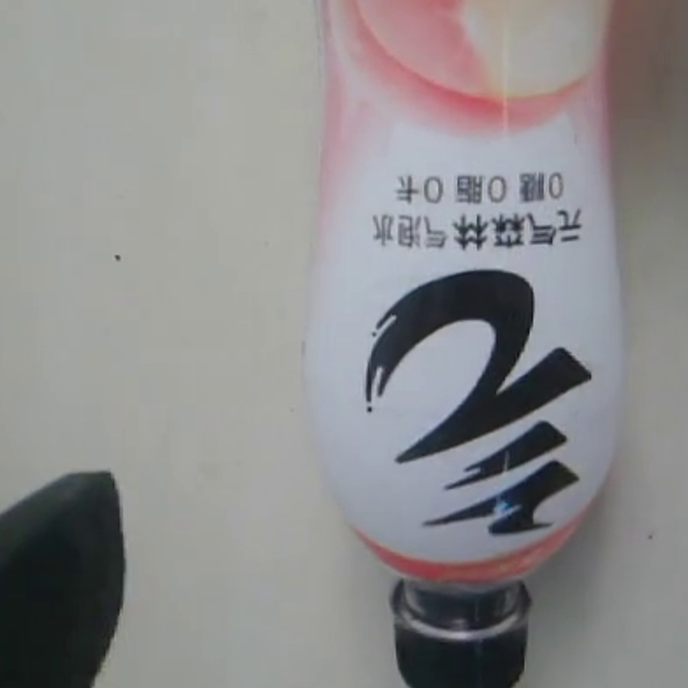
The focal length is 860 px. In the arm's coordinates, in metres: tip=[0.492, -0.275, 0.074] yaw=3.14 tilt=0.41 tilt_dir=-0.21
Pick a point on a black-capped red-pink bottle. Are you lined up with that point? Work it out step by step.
Black-capped red-pink bottle: pixel (467, 351)
Going straight down, the gripper lands at: (537, 438)
Error right in the picture ≈ -0.012 m
Error up in the picture ≈ 0.016 m
Picture right, in the arm's axes = (cos(yaw), sin(yaw)) = (cos(3.14), sin(3.14)) = (-1.000, 0.002)
Picture up, in the arm's axes = (-sin(yaw), cos(yaw)) = (-0.002, -1.000)
Move = error right * picture right + error up * picture up = -0.012 * (-1.000, 0.002) + 0.016 * (-0.002, -1.000) = (0.012, -0.016) m
New position = tip + move = (0.492, -0.275) + (0.012, -0.016) = (0.504, -0.291) m
Length of the move = sqrt(0.012^2 + (-0.016)^2) = 0.02000 m
Lined up (within 0.02 m)? 0.02000 >= 0.02, so no
